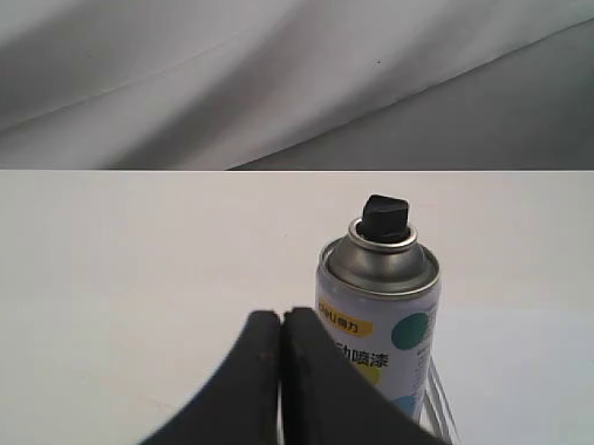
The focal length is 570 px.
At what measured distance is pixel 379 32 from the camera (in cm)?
86.9

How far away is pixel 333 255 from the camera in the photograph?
27.8cm

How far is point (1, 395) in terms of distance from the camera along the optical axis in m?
0.370

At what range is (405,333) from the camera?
266 mm

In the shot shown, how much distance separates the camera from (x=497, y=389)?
1.260ft

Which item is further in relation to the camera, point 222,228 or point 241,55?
point 241,55

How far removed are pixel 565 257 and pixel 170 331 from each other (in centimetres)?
35.7

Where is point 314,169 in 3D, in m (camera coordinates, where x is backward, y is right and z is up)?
(-0.975, 0.030, 0.090)

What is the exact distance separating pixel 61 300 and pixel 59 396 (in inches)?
4.22

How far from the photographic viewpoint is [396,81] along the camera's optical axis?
3.000 feet

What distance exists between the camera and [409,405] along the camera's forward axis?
11.54 inches

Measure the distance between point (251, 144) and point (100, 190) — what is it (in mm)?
340

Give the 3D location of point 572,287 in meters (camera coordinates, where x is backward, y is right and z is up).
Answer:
(-0.492, 0.228, -0.054)

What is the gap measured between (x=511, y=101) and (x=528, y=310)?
598mm

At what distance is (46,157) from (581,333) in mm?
782

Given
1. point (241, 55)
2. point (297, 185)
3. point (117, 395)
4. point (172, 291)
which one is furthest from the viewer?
point (241, 55)

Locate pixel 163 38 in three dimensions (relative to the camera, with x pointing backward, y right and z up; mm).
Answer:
(-831, -193, 267)

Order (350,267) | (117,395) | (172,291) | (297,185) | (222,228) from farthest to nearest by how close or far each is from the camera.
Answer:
(297,185)
(222,228)
(172,291)
(117,395)
(350,267)

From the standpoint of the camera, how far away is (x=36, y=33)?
810 millimetres

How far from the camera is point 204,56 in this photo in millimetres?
849

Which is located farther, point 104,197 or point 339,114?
point 339,114

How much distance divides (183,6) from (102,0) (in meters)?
0.111
